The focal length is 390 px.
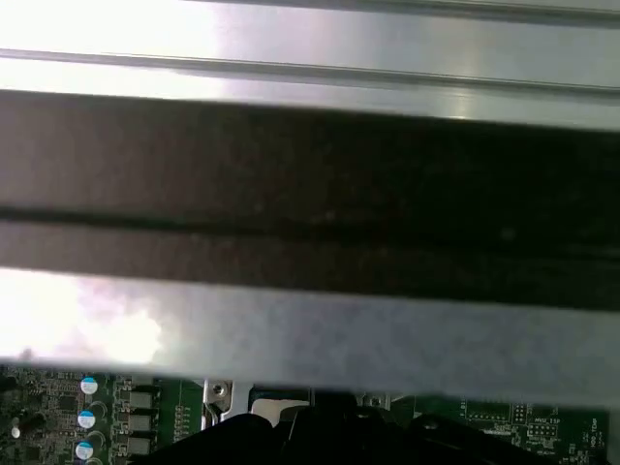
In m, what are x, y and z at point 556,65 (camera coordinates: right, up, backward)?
(0.131, 0.090, -0.201)

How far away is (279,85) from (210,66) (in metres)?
0.038

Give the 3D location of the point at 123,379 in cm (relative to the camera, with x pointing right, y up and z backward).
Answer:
(-8.2, -6.4, -17.0)

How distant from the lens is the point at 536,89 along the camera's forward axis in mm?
203

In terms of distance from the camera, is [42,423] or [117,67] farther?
[117,67]

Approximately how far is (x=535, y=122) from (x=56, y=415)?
279mm

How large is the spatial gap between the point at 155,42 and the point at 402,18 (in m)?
0.131

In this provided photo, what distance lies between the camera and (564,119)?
0.204m

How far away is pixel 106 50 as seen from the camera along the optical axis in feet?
0.664

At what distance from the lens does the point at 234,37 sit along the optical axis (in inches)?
7.91

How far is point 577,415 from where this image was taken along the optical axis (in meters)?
0.173

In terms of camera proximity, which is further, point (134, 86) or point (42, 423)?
point (134, 86)

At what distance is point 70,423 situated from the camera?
175 mm

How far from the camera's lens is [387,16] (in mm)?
200

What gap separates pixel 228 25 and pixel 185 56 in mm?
28

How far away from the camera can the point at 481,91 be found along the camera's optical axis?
203 mm

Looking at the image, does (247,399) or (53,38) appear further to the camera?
(53,38)

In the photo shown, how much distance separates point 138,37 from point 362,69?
12.0cm

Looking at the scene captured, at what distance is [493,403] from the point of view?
172mm

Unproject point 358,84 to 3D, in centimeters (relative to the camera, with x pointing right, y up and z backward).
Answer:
(2.7, 8.0, -20.3)

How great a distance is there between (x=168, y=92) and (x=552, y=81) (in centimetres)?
20.4
